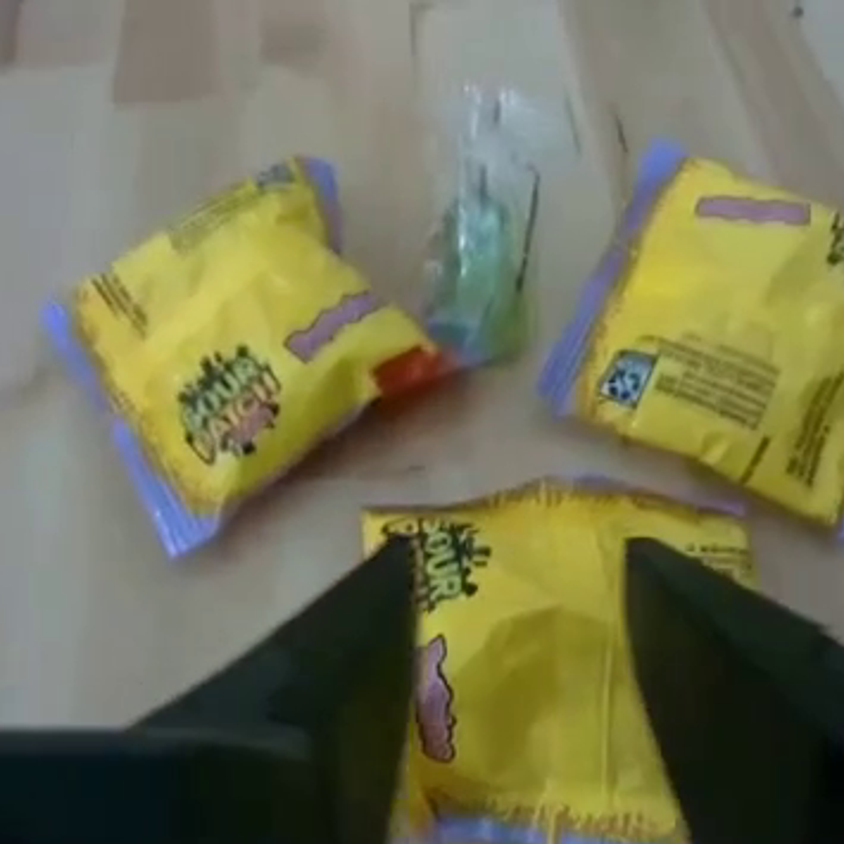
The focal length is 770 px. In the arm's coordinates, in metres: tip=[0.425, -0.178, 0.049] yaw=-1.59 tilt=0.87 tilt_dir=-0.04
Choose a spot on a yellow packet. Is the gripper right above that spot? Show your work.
Yellow packet: at (745, 353)
Spot straight below the gripper: (502, 651)
Error right in the picture ≈ 0.051 m
Error up in the picture ≈ 0.057 m
Picture right, in the arm's axes = (cos(yaw), sin(yaw)) = (cos(-1.59), sin(-1.59)) = (-0.019, -1.000)
Picture up, in the arm's axes = (-sin(yaw), cos(yaw)) = (1.000, -0.019)
Move = error right · picture right + error up · picture up = 0.051 · (-0.019, -1.000) + 0.057 · (1.000, -0.019) = (0.056, -0.052) m
New position = tip + move = (0.425, -0.178) + (0.056, -0.052) = (0.481, -0.230) m
Distance to move = √(0.056² + (-0.052)²) = 0.076 m
Lined up (within 0.02 m)? 0.076 ≥ 0.02, so no
